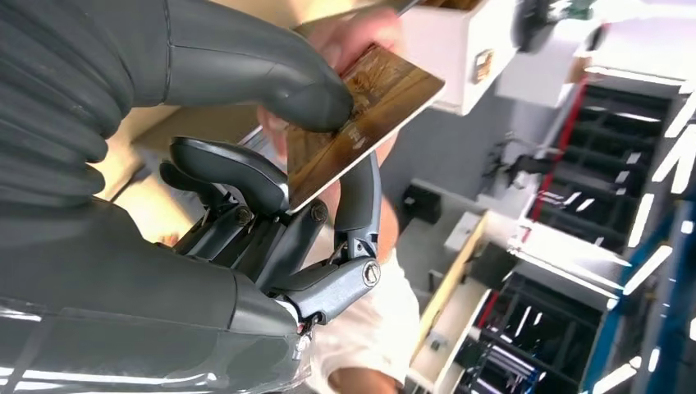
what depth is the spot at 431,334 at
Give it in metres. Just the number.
2.5
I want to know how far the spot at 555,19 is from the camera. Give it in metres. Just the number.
0.7
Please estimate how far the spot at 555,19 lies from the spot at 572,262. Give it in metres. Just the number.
5.3
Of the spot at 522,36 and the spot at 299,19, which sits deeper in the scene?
spot at 522,36
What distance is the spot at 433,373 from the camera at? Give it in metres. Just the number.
2.3
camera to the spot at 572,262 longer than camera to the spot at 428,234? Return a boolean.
True
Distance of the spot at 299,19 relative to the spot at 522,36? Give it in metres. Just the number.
0.5
